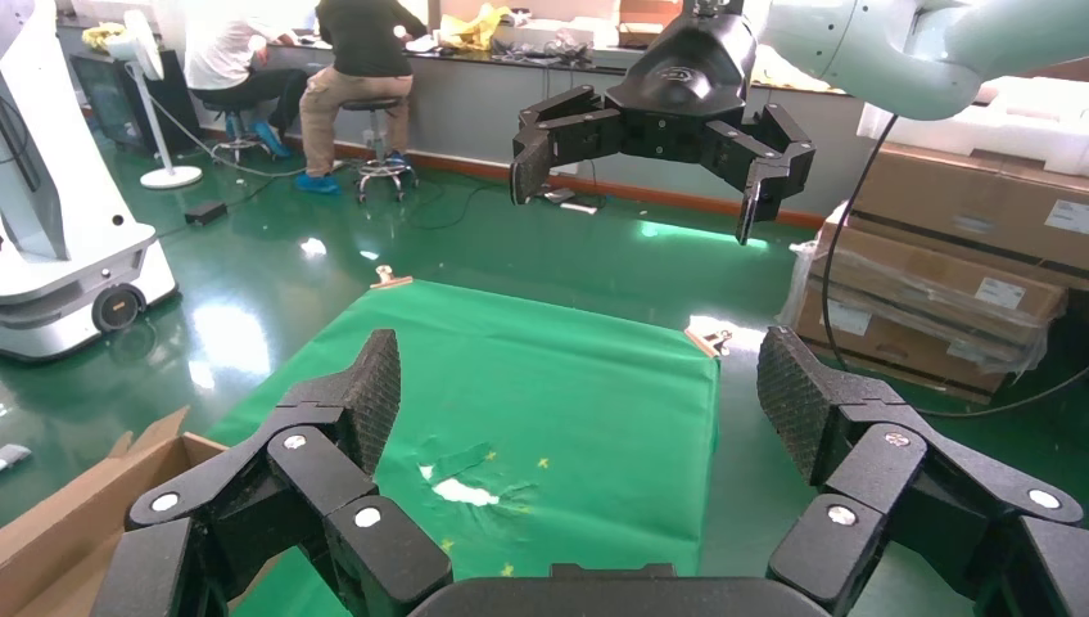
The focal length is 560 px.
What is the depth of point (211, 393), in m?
1.899
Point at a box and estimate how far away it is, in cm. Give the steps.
Pixel: (992, 211)
Endpoints: (968, 260), (995, 158)
Apparent span = sqrt((995 - 968)^2 + (260 - 158)^2) = 106 px
Actual span ≈ 28.3 cm
Distance from the camera = focal length * actual span / apparent span = 560 * 28.3 / 106 = 149.5 cm
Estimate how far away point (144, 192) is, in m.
3.330
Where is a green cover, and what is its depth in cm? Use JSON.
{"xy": [561, 397], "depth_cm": 73.7}
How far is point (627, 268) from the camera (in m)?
2.661
